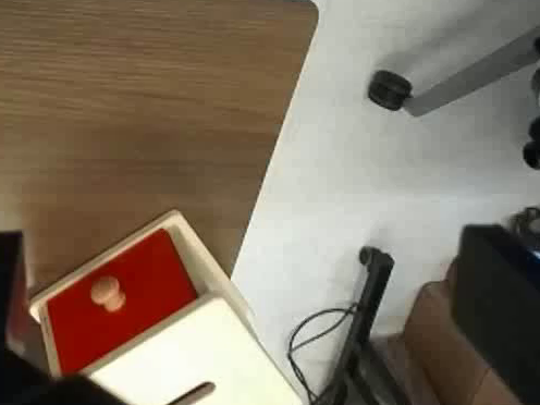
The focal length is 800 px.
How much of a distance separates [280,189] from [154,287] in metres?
0.942

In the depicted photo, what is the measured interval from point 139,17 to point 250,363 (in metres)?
0.259

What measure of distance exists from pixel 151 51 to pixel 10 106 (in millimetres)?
107

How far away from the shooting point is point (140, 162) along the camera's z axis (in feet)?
1.969

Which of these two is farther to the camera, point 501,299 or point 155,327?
point 155,327

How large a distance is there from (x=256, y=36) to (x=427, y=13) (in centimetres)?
89.5

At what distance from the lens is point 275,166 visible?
1.485 metres

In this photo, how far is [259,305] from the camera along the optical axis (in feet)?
5.525

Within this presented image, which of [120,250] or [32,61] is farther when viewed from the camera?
[120,250]

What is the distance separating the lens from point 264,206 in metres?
1.533

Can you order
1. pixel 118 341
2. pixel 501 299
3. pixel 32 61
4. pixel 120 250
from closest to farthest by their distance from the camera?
pixel 501 299 → pixel 32 61 → pixel 118 341 → pixel 120 250

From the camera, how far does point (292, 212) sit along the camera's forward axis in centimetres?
156.2

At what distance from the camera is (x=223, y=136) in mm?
612

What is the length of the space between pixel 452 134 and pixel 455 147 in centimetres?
3.2

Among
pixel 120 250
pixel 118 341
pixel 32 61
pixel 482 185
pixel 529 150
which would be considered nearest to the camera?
pixel 32 61

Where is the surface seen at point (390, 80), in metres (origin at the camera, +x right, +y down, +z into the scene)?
(0.199, -0.211, 1.425)

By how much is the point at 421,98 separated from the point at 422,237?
0.385 metres

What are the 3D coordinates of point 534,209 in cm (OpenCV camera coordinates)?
(52.1, 1.2, 176.0)

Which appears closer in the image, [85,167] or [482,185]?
[85,167]

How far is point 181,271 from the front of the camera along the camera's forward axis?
58.7 centimetres

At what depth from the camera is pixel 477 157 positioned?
162.9 centimetres

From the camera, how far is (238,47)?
57.2cm

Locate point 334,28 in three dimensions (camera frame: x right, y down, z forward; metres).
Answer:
(0.103, -0.288, 1.356)
